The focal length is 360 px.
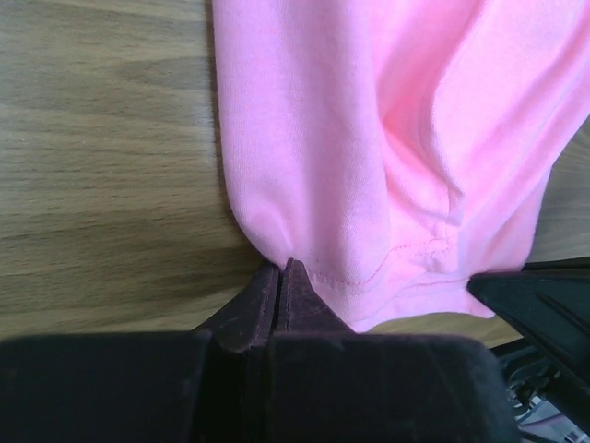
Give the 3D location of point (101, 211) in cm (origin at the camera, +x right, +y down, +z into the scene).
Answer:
(-6.0, -0.5, 10.9)

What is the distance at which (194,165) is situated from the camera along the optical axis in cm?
11.5

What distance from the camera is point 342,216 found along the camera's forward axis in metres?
0.137

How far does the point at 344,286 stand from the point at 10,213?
4.61 inches

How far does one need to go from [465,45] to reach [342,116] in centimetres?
5.7

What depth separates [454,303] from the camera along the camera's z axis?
0.210 m

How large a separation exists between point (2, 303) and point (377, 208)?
0.129 meters

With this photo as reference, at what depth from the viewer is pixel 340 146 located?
0.127m

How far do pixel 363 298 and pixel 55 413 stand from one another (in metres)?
0.140

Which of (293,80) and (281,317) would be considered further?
(293,80)

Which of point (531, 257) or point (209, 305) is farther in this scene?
point (531, 257)

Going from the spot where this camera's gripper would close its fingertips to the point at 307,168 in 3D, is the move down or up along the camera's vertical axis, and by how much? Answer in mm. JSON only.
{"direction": "up", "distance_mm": 37}

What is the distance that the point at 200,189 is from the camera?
119 mm

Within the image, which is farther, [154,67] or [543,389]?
[543,389]

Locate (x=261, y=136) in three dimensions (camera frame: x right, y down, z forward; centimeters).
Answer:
(-1.2, -3.0, 11.8)

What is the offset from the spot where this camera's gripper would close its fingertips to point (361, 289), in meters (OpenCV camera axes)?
(0.034, 0.011, 0.008)

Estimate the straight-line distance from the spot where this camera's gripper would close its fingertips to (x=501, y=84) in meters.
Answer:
0.122

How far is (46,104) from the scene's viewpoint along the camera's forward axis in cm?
9.0

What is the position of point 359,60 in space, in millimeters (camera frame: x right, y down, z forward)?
(20, -53, 115)

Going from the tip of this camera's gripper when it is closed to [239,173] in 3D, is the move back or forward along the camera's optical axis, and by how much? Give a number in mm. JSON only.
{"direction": "back", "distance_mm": 30}

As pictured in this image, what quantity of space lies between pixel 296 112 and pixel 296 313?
0.223 feet

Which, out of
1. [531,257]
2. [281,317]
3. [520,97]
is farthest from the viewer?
[531,257]

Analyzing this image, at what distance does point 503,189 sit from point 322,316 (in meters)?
0.145

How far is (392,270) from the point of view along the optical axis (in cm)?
16.7

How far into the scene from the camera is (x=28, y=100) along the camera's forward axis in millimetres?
88

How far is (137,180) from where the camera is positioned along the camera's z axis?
0.109 meters

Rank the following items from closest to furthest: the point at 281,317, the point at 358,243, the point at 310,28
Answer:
the point at 281,317 < the point at 310,28 < the point at 358,243
